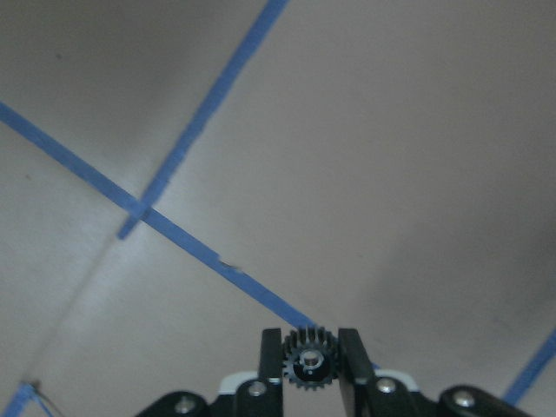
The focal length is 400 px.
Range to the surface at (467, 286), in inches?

9.4 in

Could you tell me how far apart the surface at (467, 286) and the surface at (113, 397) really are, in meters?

0.233 m

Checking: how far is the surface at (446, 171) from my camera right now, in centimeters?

23.3 cm

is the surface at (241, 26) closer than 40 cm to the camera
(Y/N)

Y

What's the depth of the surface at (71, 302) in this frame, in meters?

0.257 m

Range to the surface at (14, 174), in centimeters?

25.2 cm

